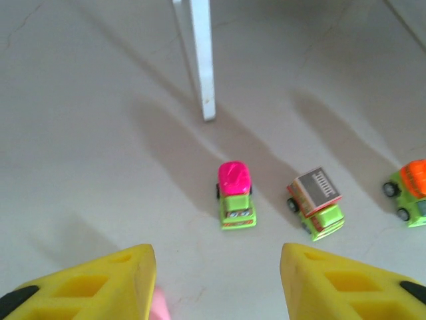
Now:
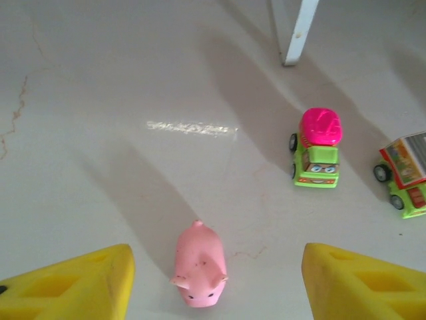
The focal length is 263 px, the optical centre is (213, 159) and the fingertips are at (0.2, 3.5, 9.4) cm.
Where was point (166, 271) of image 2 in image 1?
out of view
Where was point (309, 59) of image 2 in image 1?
[225, 112]
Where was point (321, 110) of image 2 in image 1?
[232, 164]
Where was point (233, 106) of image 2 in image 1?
[165, 165]
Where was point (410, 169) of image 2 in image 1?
[306, 202]
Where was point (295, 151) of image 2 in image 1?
[219, 199]
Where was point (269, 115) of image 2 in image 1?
[196, 168]
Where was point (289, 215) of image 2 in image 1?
[221, 256]
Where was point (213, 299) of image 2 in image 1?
out of view
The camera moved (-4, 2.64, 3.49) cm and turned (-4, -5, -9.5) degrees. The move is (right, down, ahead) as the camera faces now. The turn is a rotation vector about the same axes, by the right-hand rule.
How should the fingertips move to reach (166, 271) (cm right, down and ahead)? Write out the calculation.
In image 1: out of view, so can't triangulate
Estimated depth ≈ 17.2 cm
Right of the camera = (x - centre x) * depth / focal length = (166 - 213) * 17.2 / 263 = -3.1 cm
Down from the camera = (y - centre y) * depth / focal length = (271 - 159) * 17.2 / 263 = 7.3 cm
Offset = (right, down, depth) - fingertips = (-3.1, 7.3, 17.2) - (0.2, 3.5, 9.4) = (-3.3, 3.8, 7.8) cm
Would closing now pinch that exact spot? no
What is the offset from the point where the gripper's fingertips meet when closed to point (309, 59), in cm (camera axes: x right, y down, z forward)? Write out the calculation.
In image 1: (225, 112)
Lens distortion: small
With the camera's turn undone = (225, 112) rotated by (4, 5, 9.5) degrees = (258, 97)
Disparity in x = 258 - 309 = -51 px
Pixels from centre = 258 - 213 = 45 px
Depth = (focal length * move right - pixels from centre * move ahead) / disparity = (263 * (-4) - 45 * 3.49) / (-51) = (-1052 - 157.05) / (-51) = -1209.05 / (-51) = 23.7 cm
Right of the camera = (x - centre x) * depth / focal length = (309 - 213) * 23.7 / 263 = 8.7 cm
Down from the camera = (y - centre y) * depth / focal length = (59 - 159) * 23.7 / 263 = -9.0 cm
Offset = (right, down, depth) - fingertips = (8.7, -9.0, 23.7) - (0.2, 3.5, 9.4) = (8.5, -12.5, 14.3) cm
Would closing now pinch that exact spot? no
